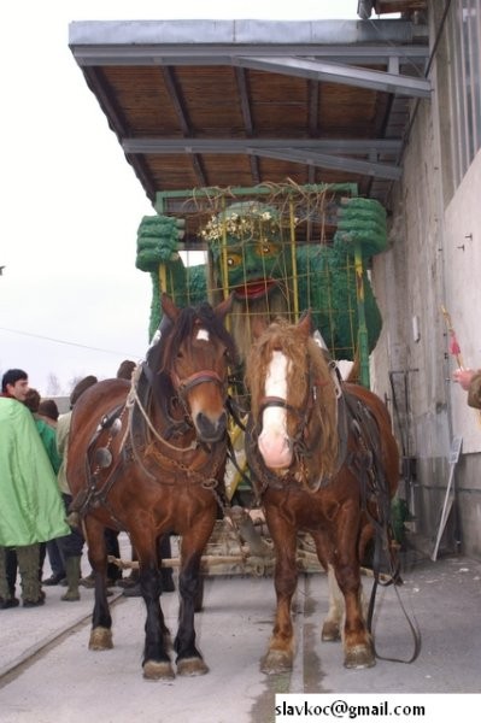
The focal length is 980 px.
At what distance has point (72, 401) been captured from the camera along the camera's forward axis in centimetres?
922

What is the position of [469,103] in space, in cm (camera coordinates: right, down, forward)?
(220, -249, 938)

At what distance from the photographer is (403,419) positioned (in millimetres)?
14938

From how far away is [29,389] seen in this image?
9109mm

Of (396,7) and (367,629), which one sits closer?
(367,629)

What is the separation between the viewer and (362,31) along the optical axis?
10.8 m

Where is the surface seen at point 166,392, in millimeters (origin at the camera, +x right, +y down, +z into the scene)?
(-418, 175, 5547)

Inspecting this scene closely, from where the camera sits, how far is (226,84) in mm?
11906

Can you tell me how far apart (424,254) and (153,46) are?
421 cm

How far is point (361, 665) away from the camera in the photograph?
17.4ft

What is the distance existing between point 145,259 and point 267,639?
12.6ft

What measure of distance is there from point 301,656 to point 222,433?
5.13 ft

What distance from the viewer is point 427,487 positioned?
12.3 metres

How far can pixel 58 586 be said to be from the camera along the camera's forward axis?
1059 centimetres

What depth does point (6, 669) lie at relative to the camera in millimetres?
5609

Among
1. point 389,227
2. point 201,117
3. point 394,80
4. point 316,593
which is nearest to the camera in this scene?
point 316,593

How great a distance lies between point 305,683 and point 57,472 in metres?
5.09

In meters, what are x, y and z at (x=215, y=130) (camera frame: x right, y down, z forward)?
(-0.35, -3.18, 13.45)

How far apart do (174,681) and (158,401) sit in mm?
1534

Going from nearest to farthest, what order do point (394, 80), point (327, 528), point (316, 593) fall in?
point (327, 528)
point (316, 593)
point (394, 80)

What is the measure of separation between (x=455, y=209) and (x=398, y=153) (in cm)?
446

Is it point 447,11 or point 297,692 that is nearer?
point 297,692

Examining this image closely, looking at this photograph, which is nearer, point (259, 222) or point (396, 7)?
point (259, 222)
